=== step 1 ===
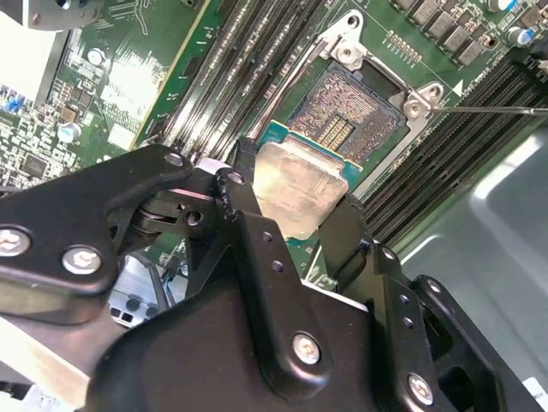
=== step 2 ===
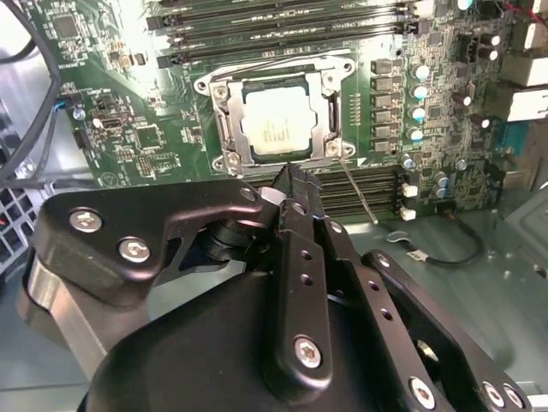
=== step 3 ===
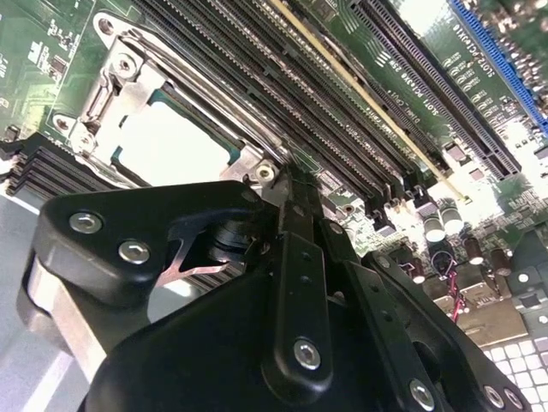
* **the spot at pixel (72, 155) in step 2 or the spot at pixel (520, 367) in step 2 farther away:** The spot at pixel (72, 155) in step 2.
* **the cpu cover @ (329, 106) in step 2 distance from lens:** 22.1 centimeters.
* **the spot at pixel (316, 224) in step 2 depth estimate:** 12.7 centimeters.
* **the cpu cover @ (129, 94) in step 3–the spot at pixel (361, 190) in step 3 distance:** 10.5 centimeters.
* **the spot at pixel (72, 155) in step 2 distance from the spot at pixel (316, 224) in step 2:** 22.0 centimeters.
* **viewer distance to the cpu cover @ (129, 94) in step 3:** 13.2 centimeters.
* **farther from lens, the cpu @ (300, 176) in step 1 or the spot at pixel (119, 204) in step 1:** The cpu @ (300, 176) in step 1.
